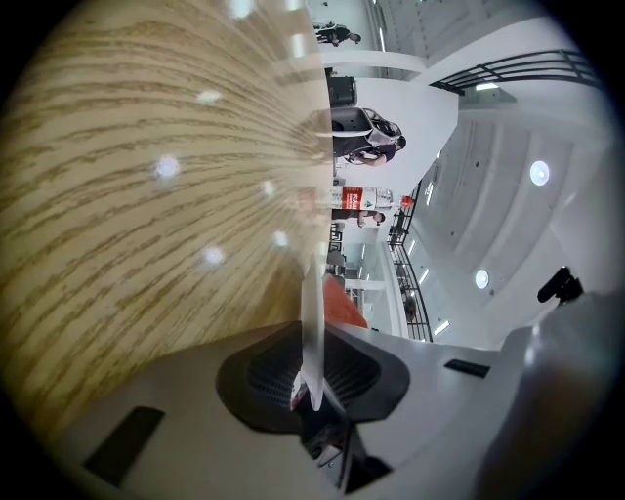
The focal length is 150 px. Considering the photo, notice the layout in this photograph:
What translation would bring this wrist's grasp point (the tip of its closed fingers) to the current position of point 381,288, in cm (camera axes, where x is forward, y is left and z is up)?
(398.7, -211.9, -113.5)

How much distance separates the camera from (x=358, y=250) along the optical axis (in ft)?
18.454

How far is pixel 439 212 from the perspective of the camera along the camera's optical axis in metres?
4.354

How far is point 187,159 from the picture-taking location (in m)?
0.033

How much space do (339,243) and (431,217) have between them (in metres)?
4.330

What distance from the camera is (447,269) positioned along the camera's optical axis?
12.682ft

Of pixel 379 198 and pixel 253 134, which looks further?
pixel 379 198

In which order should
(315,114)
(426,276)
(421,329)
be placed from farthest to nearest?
1. (426,276)
2. (421,329)
3. (315,114)

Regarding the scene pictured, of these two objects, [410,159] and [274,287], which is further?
[410,159]

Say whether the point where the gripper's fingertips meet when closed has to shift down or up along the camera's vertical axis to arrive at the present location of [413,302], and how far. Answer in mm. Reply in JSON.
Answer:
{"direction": "down", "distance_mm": 1665}

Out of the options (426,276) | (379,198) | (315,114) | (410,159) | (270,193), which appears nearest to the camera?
(270,193)

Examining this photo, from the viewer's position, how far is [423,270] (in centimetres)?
474.5

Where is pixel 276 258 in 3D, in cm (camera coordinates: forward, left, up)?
(10.4, 2.4, -0.7)

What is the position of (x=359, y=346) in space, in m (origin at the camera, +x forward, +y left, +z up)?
(0.068, -0.026, -0.052)

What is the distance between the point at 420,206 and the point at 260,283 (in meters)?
7.058

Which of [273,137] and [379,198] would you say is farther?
[379,198]

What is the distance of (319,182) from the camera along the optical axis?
0.229 metres

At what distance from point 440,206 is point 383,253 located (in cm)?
289.0

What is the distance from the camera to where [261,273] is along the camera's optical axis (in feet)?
0.278

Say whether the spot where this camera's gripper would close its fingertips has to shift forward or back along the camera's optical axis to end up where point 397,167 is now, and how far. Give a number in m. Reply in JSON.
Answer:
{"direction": "forward", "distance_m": 2.740}

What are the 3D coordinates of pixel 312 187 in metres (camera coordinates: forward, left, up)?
(0.189, -0.003, 0.082)

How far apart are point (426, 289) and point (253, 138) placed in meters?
6.258

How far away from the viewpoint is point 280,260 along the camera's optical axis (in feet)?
0.364

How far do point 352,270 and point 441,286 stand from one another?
3.325 meters

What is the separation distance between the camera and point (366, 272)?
17.922 feet

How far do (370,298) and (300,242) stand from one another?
4929 millimetres

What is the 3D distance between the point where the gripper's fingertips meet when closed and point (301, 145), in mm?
162
